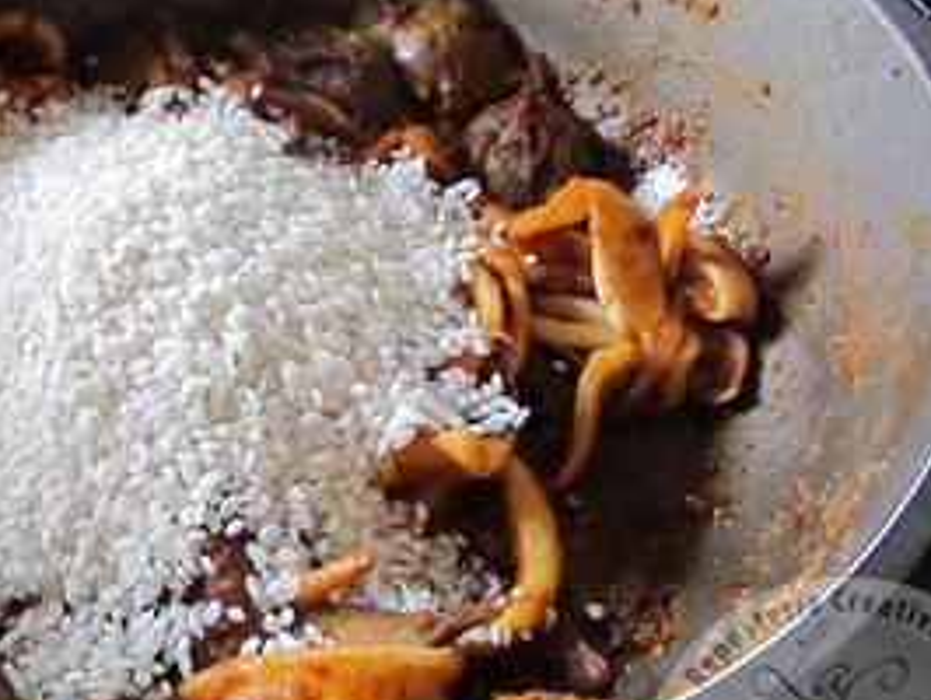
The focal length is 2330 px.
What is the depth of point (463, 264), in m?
0.505
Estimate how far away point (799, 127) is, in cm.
50.0
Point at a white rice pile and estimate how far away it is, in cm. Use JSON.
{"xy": [78, 400], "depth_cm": 46.2}
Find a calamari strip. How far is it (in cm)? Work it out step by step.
Location: (530, 551)
Edge pixels: (523, 463), (530, 631)
Size in the image = sqrt((530 - 523)^2 + (631 - 463)^2) = 168 px
Physical size ≈ 3.3 cm
Distance from the camera = focal length * physical size / size in the image = 2330 * 3.3 / 168 = 45.8 cm
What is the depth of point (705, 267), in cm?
50.4
